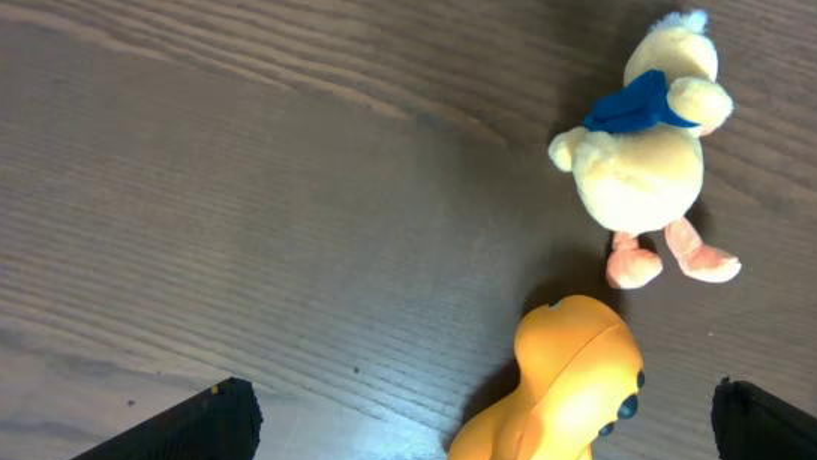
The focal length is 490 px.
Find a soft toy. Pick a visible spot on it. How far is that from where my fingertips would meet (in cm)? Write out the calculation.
Where the fingertips would meet: at (475, 407), depth ~ 9.5 cm
Soft toy: at (631, 156), depth ~ 23.9 cm
Ahead = object depth - fingertip depth = 23.9 - 9.5 = 14.4 cm
Right of the fingertips ~ 7.5 cm
Down from the fingertips ~ -7.2 cm
Total distance = sqrt(ahead**2 + right**2 + down**2) = sqrt(14.4**2 + 7.5**2 + (-7.2)**2) = 17.8 cm
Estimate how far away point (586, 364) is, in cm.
22.8
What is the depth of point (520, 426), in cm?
22.4
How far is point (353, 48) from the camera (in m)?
0.30
